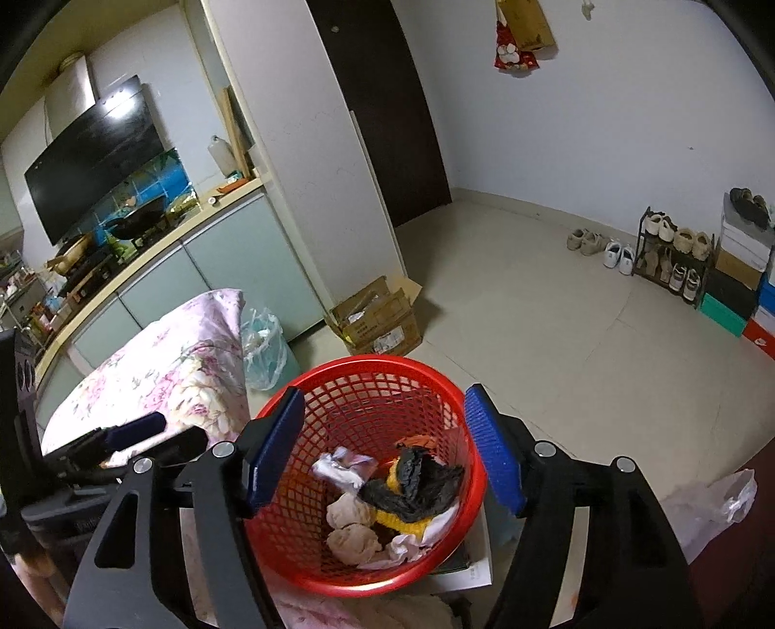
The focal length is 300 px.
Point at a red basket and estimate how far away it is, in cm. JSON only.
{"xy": [364, 402], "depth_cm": 29.2}
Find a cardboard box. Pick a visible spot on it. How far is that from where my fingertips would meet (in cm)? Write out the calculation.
Where the fingertips would meet: pixel (387, 399), depth ≈ 12.9 cm
Cardboard box: pixel (375, 321), depth ≈ 102.2 cm
Forward = object depth − fingertip depth = 102.2 − 12.9 = 89.3 cm
Right of the fingertips ≈ -3.2 cm
Down from the fingertips ≈ -2.2 cm
Total distance = √(forward² + right² + down²) = √(89.3² + (-3.2)² + (-2.2)²) = 89.4 cm
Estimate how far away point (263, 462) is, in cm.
7.2
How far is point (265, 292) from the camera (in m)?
1.191
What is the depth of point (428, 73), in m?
1.531
